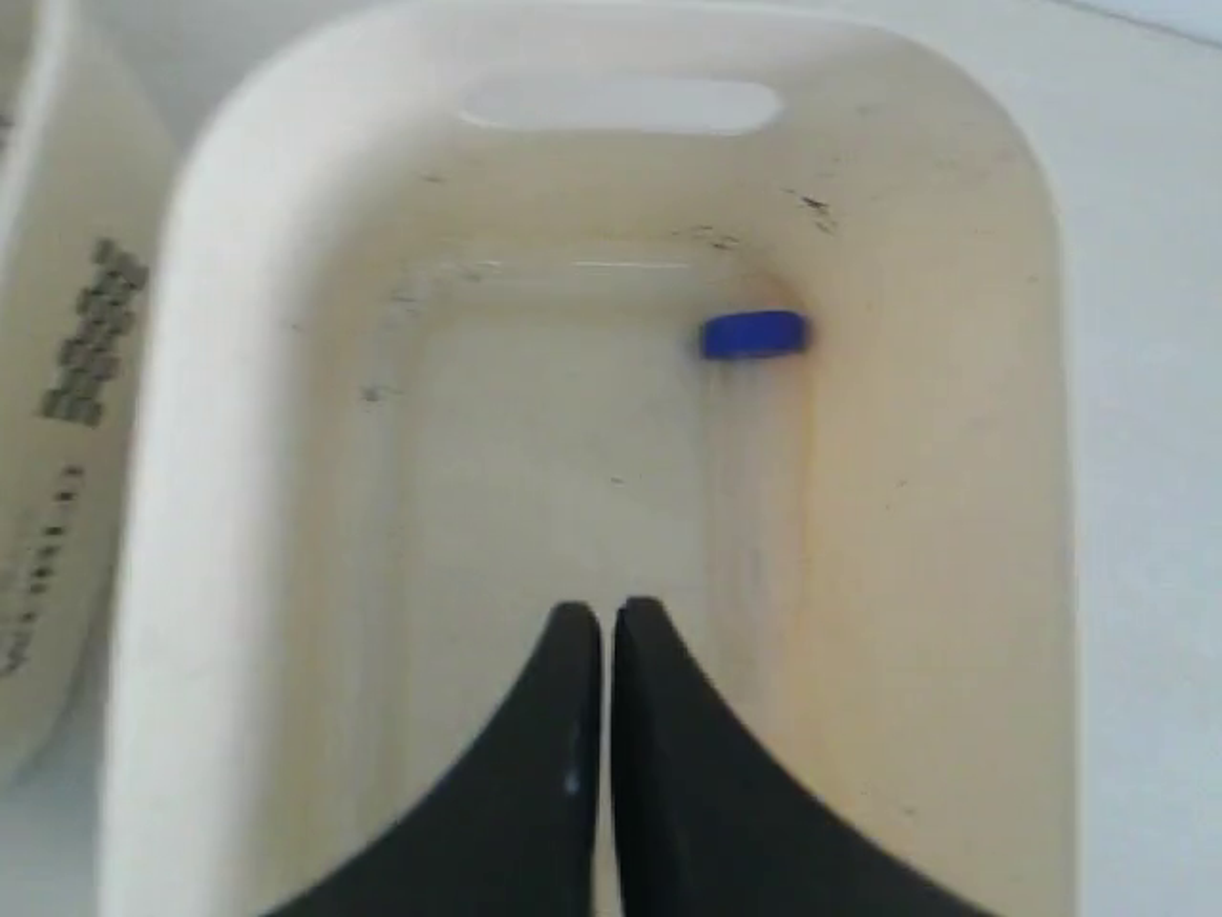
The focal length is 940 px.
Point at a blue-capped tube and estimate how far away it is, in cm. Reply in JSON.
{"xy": [755, 335], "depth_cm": 30.7}
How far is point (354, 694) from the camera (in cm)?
30.4
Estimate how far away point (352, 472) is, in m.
0.310
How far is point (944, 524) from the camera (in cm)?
25.0
